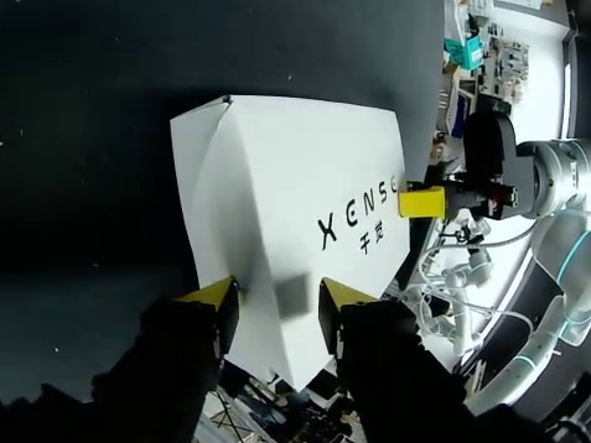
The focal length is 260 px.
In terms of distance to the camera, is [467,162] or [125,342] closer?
[125,342]

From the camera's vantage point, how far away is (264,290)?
10.1 centimetres

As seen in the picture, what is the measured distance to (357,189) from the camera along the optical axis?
0.498ft

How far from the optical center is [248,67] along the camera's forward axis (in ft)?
0.42

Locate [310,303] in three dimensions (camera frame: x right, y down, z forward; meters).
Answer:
(0.007, 0.038, 0.117)

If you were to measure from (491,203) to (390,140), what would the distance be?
125mm

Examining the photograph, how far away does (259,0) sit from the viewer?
111 millimetres

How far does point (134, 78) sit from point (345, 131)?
113mm

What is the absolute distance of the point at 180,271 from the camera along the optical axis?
147mm

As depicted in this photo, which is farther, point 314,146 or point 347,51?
point 347,51

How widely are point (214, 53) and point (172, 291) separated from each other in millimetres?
141

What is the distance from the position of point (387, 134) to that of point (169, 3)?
17.7 centimetres

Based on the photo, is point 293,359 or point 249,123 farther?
point 293,359

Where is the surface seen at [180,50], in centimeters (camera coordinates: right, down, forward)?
(-5.4, -7.9, 9.5)

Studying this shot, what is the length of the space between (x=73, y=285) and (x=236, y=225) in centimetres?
9.4

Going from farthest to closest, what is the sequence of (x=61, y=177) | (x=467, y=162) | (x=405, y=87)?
(x=405, y=87), (x=467, y=162), (x=61, y=177)

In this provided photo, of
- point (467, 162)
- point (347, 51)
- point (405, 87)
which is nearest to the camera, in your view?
point (347, 51)

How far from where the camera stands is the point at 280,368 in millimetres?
108

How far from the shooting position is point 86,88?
0.232 feet

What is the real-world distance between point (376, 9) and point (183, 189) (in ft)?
0.88

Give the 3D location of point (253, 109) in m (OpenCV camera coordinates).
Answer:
(-0.015, -0.039, 0.085)

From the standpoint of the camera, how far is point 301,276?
0.11 meters

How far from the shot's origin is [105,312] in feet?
0.37
